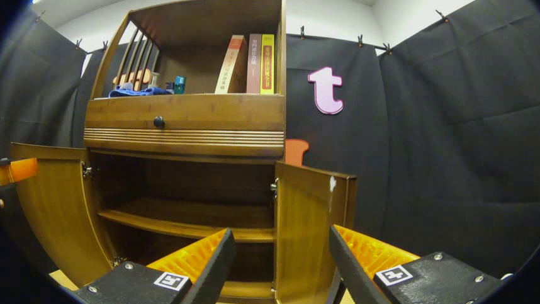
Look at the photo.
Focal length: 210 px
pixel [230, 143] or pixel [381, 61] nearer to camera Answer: Pixel [230, 143].
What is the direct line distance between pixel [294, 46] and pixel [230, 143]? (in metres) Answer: ~0.992 meters.
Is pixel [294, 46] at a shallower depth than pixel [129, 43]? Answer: Nope.
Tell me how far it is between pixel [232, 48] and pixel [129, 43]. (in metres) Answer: ~0.459 meters.
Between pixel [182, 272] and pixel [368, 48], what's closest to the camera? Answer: Pixel [182, 272].
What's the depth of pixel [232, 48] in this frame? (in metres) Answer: ~0.612 meters.
